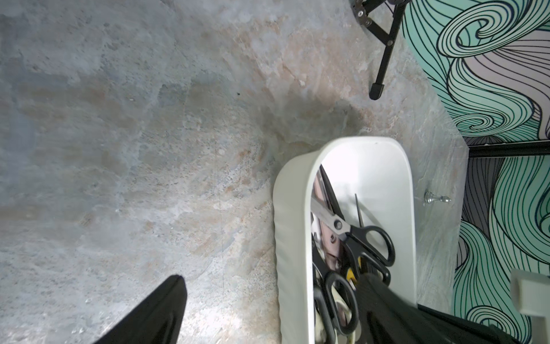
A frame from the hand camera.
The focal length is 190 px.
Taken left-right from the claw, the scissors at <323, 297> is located 2.0in right.
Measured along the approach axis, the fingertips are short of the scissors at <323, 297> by 2.0in.
